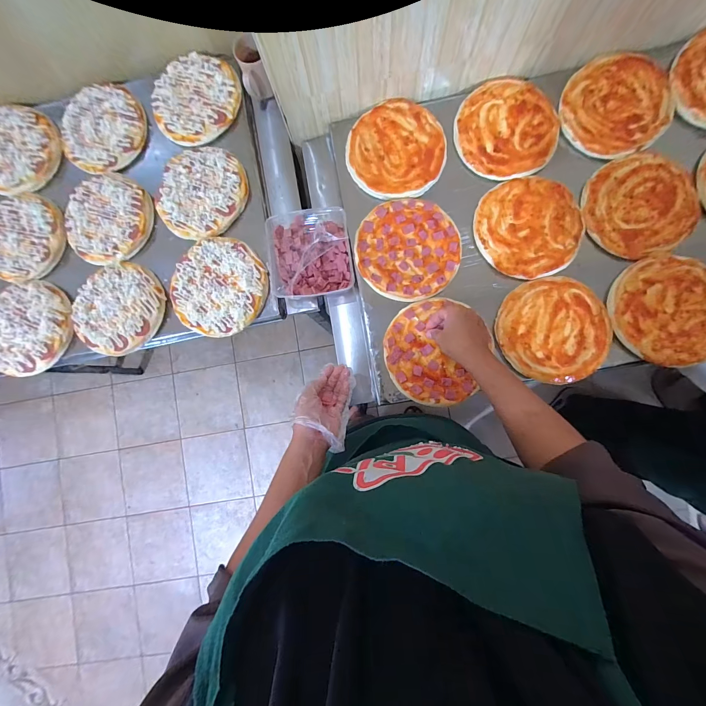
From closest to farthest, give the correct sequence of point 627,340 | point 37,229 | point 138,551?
point 627,340 → point 37,229 → point 138,551

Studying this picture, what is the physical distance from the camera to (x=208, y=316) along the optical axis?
0.63 meters

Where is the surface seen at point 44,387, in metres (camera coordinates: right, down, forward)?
(-1.563, 0.177, 1.604)

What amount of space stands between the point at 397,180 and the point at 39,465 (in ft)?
6.52

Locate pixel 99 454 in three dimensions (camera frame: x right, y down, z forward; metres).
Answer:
(-1.178, 0.471, 1.471)

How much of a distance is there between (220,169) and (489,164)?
54.8cm

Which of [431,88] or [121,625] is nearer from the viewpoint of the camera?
[431,88]

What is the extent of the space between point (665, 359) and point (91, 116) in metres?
1.29

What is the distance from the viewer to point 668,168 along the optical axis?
591mm

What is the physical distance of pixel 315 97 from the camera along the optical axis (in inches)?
24.20

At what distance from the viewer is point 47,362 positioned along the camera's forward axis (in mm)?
669

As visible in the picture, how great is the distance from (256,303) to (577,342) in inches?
24.30

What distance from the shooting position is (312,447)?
17.82 inches

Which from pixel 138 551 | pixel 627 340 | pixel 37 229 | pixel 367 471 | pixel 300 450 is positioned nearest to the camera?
pixel 367 471

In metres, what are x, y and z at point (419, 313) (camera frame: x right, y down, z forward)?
(0.127, -0.076, 0.608)

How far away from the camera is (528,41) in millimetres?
578

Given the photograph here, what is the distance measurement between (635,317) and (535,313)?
18.1 cm

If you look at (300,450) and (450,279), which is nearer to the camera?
(300,450)

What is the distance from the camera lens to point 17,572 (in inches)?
59.03

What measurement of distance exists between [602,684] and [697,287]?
739mm

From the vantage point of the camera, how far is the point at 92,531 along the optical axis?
1.48m

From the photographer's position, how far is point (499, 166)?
2.059 ft

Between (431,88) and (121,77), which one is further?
(121,77)
